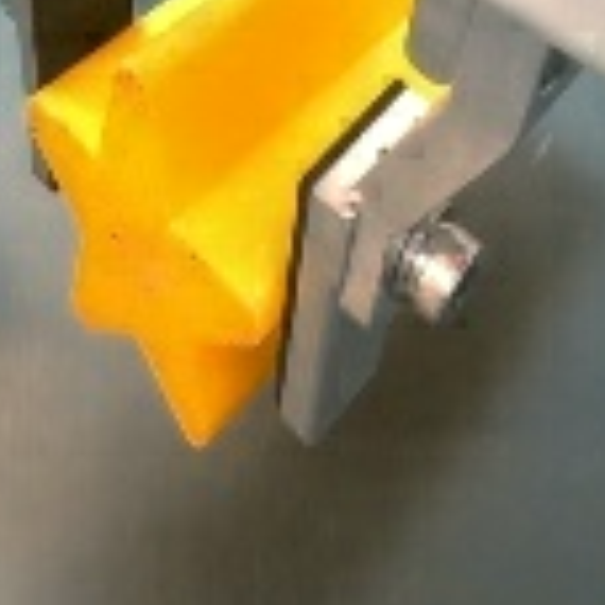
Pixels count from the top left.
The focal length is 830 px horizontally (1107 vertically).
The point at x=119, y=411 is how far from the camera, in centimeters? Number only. 19.0
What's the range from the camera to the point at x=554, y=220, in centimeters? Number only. 24.0
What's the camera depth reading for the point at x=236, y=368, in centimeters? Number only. 15.1
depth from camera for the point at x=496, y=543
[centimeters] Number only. 18.6
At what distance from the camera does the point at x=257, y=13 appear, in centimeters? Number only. 15.2
